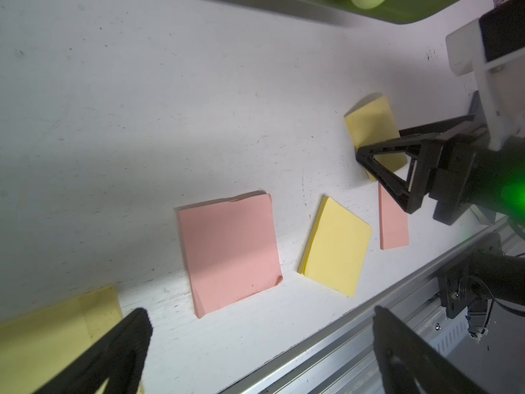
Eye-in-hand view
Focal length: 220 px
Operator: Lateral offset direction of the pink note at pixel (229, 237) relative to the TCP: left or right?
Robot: left
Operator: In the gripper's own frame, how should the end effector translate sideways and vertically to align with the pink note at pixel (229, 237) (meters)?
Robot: 0.030 m to the left, 0.021 m down
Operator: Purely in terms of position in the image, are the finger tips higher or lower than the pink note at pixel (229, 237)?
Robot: lower
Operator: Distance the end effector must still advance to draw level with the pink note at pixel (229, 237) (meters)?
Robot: roughly 0.082 m
